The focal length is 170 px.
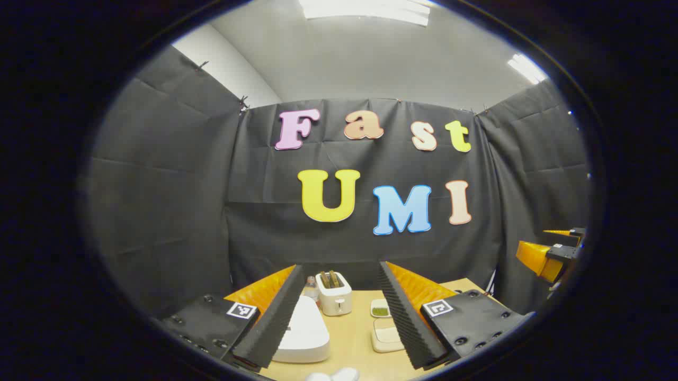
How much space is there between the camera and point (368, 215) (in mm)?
975

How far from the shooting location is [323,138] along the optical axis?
1075mm

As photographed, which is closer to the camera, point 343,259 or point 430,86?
point 343,259

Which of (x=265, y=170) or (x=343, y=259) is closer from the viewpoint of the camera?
(x=343, y=259)

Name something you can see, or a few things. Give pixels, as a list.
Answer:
- worktop [355,344]
- closed cooker [304,330]

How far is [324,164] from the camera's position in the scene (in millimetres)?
1036

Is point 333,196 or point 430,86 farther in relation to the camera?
point 430,86

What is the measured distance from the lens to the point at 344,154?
103.9 centimetres

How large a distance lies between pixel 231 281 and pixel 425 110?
2.019 m

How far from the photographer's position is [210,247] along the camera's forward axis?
30.45 inches

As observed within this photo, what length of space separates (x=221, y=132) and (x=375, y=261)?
1.457 meters

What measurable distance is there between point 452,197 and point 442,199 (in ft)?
0.251

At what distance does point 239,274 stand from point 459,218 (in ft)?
5.196

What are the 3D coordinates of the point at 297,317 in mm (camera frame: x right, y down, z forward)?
(-154, 537, 454)

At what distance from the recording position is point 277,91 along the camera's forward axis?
2.414m

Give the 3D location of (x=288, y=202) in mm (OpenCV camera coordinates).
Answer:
(-313, 72, 1010)

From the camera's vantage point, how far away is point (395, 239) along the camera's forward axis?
0.942 m

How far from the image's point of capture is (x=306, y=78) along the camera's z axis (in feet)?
6.983
